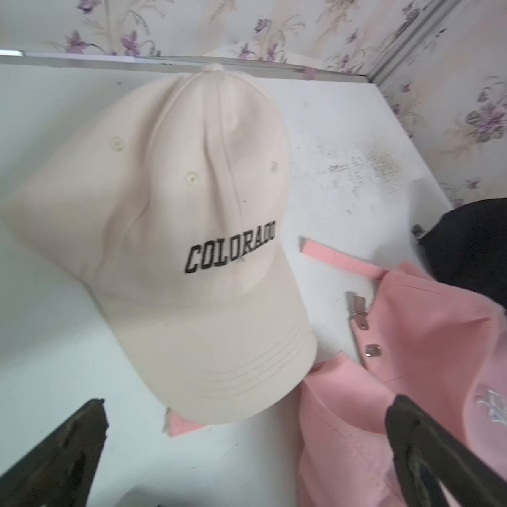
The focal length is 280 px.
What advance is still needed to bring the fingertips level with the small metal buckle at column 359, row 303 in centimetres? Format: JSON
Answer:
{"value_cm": 19.5}
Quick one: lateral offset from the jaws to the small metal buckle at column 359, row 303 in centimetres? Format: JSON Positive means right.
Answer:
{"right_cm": 12.3}
